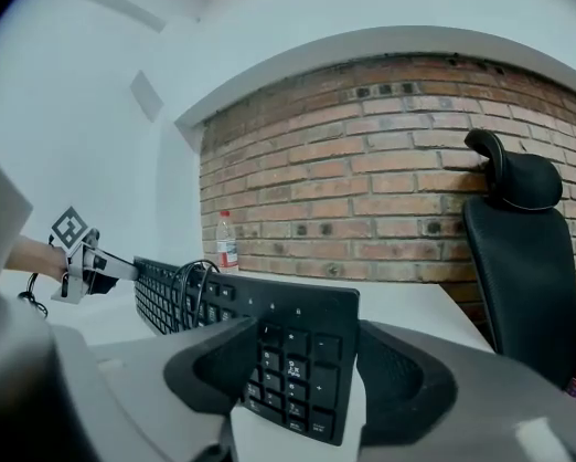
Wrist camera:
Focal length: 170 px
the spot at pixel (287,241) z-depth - 52.7 cm
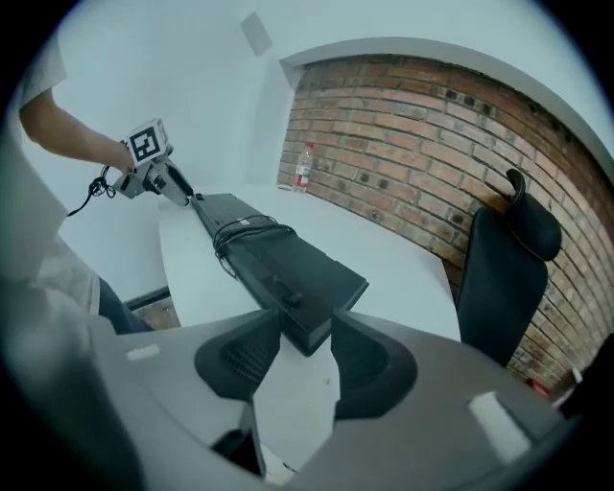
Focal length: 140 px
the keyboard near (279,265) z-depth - 15.6 cm
